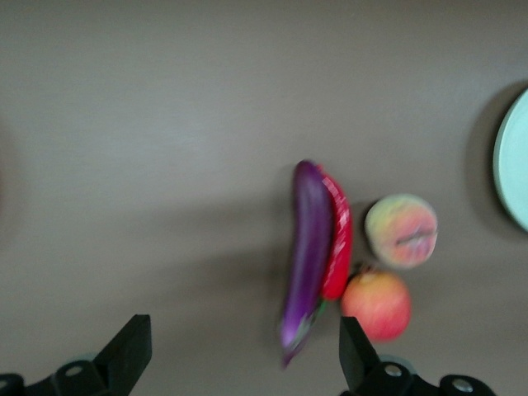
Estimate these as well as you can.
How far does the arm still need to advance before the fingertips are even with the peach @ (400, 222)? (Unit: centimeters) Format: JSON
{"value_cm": 19.0}

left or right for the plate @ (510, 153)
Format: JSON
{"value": "right"}

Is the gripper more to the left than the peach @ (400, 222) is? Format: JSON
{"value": true}

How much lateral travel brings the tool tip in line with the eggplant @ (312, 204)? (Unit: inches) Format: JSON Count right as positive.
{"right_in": 2.4}

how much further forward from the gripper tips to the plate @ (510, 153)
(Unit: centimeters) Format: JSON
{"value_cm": 26.1}

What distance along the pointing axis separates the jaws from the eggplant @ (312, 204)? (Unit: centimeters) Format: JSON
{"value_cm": 19.3}

